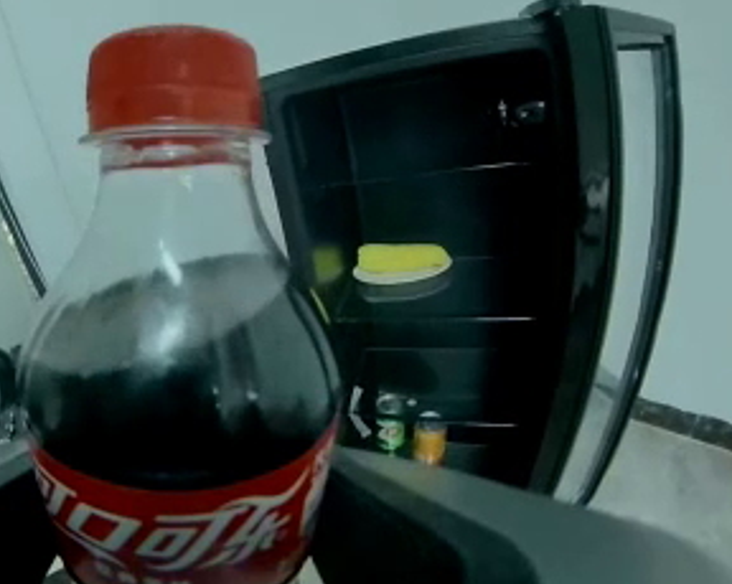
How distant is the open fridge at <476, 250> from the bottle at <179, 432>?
31.2in.
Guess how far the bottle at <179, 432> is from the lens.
1.7in.
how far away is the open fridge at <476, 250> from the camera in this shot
31.2in.
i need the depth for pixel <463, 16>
34.1in.
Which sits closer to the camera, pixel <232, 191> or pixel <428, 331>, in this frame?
Pixel <232, 191>.
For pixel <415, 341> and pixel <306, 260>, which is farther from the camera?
Pixel <415, 341>.
